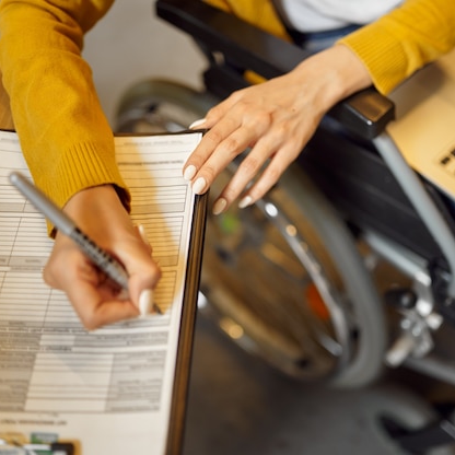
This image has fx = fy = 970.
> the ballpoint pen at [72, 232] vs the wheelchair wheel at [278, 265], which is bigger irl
wheelchair wheel
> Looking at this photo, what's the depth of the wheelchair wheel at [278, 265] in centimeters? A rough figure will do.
142
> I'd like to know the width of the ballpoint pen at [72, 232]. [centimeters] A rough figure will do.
1
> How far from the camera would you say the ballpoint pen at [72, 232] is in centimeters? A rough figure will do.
65
